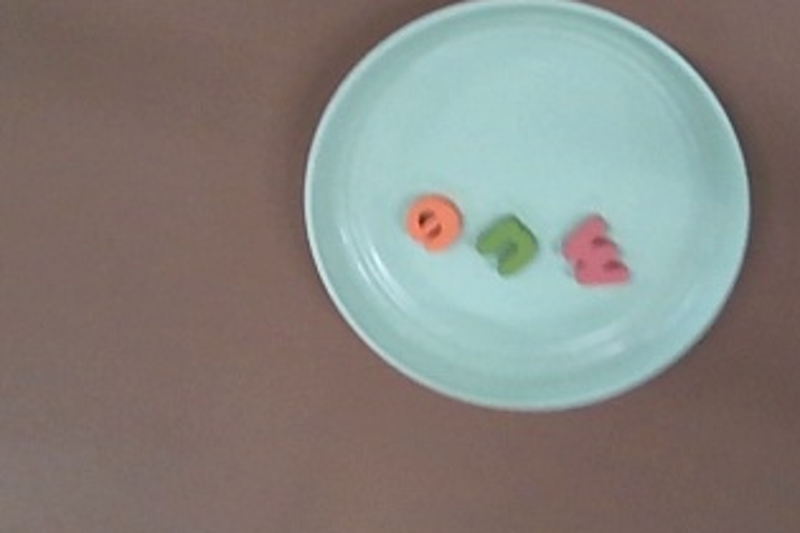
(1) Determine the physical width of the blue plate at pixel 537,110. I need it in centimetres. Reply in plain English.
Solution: The real-world width of the blue plate at pixel 537,110 is close to 19.8 centimetres.
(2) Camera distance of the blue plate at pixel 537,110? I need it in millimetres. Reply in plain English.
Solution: The blue plate at pixel 537,110 lies at roughly 442 millimetres from the camera.
